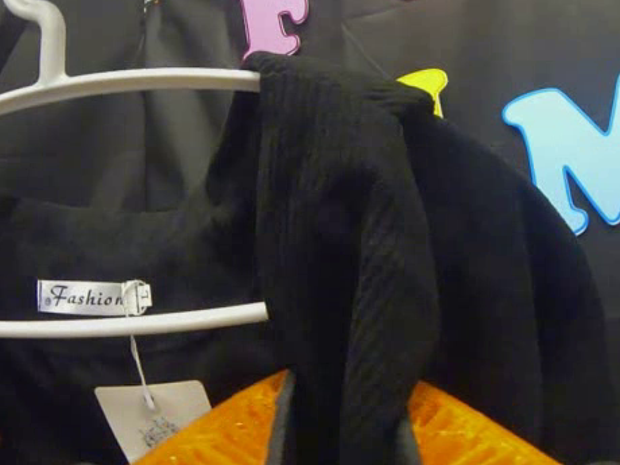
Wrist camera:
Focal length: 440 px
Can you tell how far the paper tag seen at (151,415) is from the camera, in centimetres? about 14.8 cm
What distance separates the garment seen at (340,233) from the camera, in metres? about 0.118 m
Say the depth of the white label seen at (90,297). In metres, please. about 0.155 m
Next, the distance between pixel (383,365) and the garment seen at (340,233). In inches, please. about 1.7 in
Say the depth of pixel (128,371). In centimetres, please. about 15.3 cm
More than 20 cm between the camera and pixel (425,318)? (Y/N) N
